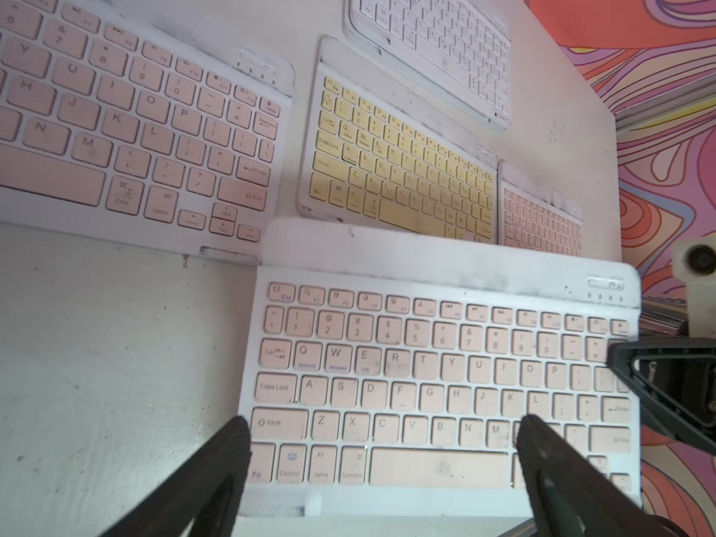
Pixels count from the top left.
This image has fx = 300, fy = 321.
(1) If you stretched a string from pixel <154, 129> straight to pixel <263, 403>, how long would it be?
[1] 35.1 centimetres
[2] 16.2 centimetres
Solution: 2
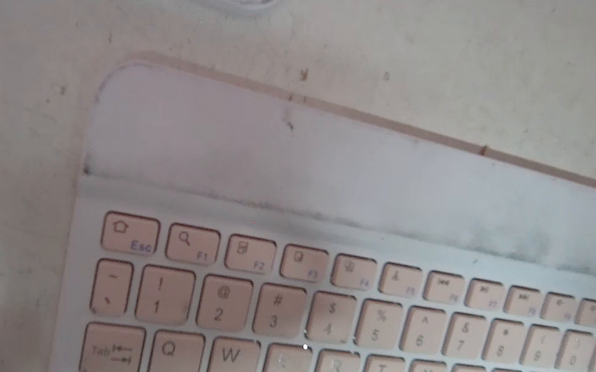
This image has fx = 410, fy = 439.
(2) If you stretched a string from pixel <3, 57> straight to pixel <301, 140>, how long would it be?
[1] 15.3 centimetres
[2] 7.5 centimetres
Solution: 2
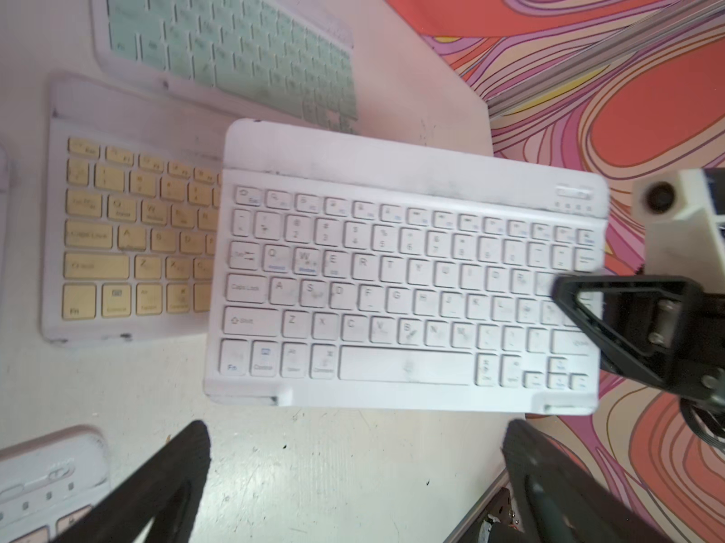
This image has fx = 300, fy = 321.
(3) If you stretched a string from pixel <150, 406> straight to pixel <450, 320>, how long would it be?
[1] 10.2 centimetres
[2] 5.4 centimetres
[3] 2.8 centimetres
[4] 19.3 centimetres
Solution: 4
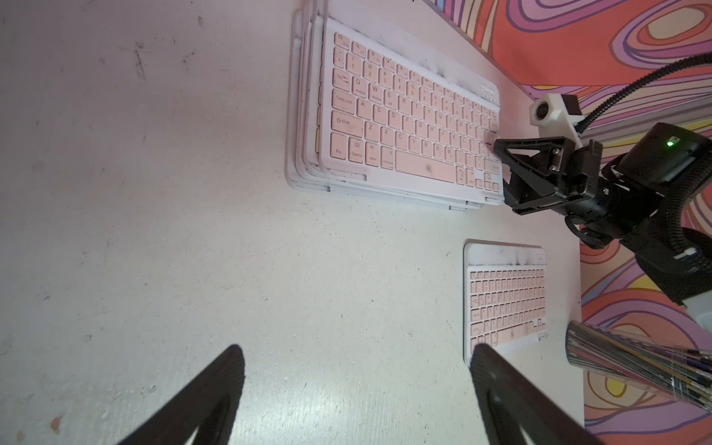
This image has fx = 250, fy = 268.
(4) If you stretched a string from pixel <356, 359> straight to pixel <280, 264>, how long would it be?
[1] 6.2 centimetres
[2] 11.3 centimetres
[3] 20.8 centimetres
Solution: 2
